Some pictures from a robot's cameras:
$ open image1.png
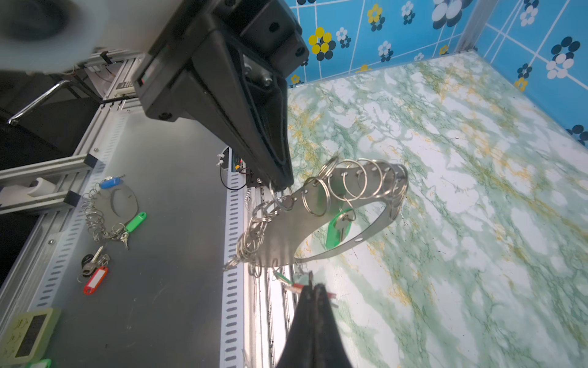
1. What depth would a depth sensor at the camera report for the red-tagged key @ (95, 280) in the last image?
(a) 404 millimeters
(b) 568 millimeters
a
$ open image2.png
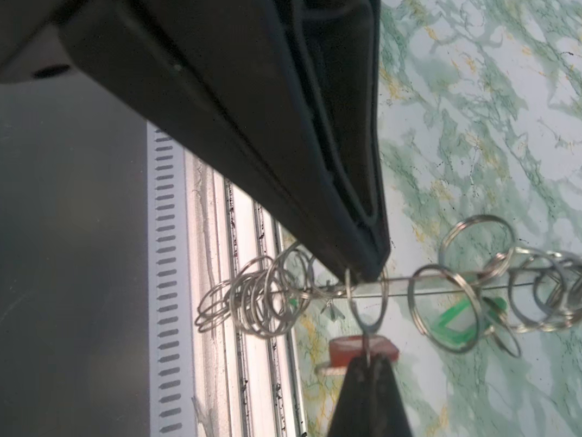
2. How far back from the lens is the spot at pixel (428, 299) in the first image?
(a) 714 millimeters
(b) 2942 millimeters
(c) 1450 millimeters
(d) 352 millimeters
d
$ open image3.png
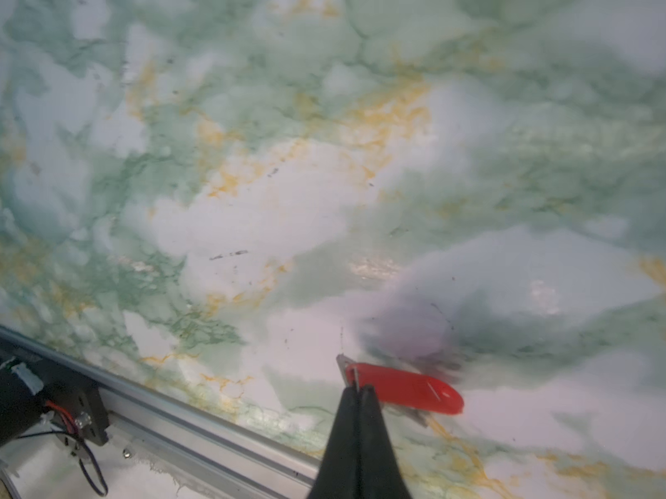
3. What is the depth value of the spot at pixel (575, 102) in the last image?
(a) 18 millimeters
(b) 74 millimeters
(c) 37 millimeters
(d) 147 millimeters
b
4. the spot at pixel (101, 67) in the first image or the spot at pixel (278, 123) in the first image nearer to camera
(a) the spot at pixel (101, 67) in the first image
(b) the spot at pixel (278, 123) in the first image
b
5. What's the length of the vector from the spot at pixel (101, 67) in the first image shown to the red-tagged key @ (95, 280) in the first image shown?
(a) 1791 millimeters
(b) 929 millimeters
b
